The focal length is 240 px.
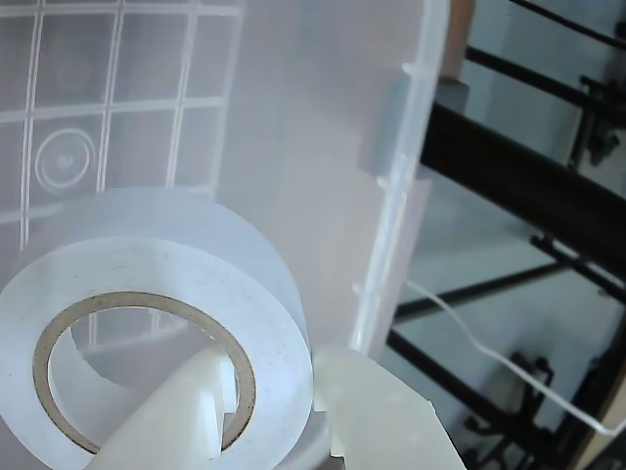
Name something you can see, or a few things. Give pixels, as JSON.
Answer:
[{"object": "white wire", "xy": [488, 353]}, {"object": "box wall", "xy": [323, 118]}, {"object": "tape", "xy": [156, 221]}]

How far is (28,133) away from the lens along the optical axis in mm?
136
